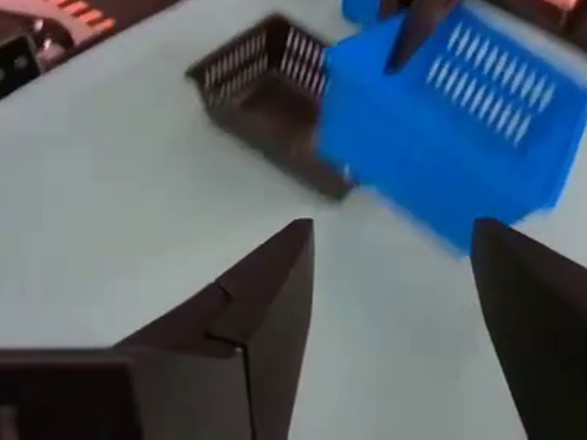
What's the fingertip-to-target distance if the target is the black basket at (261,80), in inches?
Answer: 14.2 inches.
